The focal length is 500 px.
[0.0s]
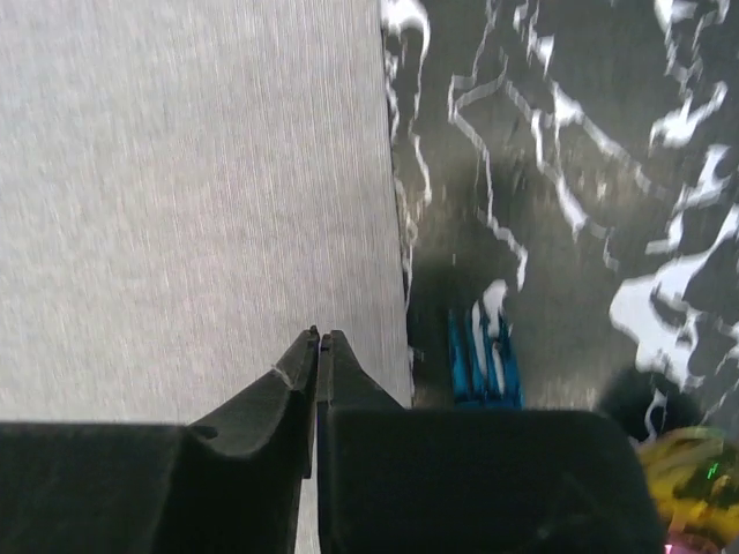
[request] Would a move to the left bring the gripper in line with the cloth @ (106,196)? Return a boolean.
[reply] True
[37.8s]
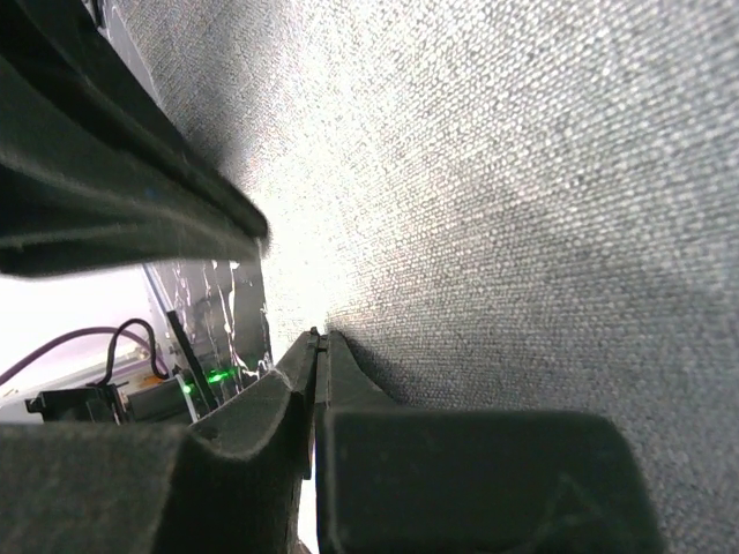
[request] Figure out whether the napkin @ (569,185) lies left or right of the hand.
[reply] Right
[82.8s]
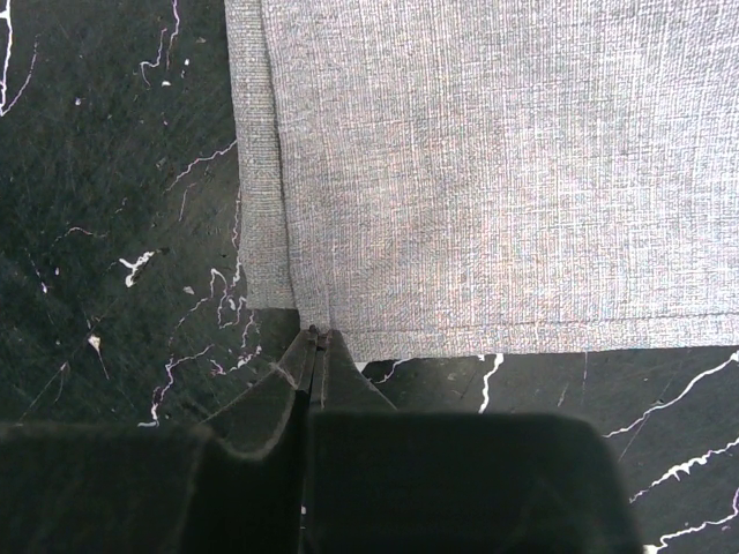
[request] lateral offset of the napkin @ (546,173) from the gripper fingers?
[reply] 6.7 cm to the right
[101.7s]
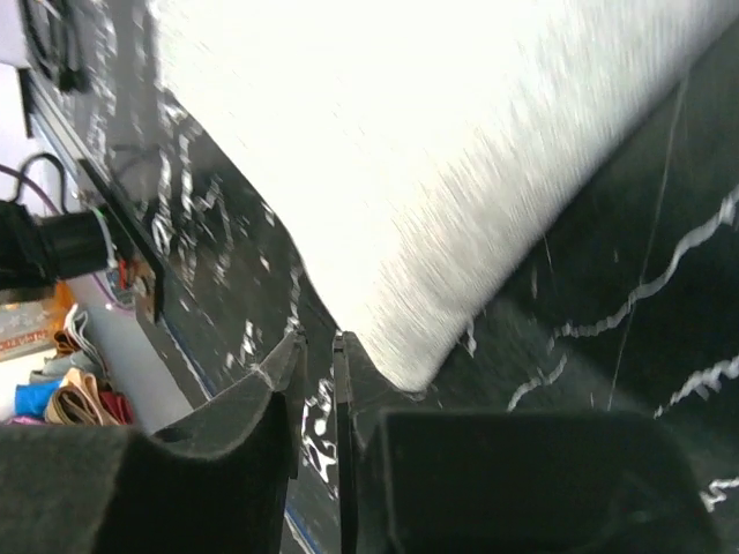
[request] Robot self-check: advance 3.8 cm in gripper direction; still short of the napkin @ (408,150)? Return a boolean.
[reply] True
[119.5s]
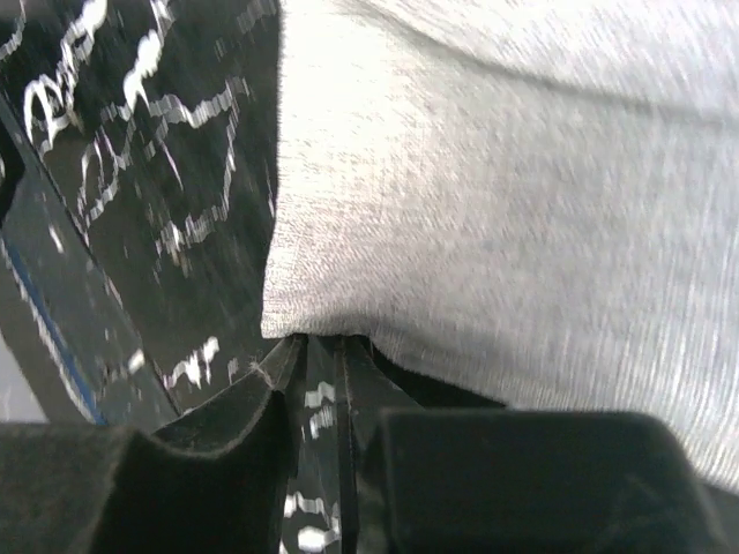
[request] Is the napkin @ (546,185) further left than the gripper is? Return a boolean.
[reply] False
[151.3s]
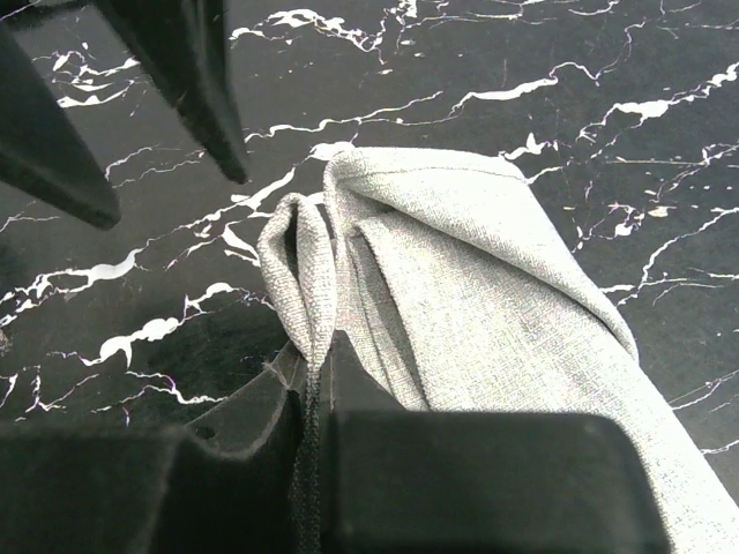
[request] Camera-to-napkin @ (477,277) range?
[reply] 18.1 cm
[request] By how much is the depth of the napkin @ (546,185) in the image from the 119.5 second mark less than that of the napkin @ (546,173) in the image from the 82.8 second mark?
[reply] 3.3 cm
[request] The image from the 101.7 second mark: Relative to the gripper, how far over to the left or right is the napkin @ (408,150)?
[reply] 3.2 cm to the right
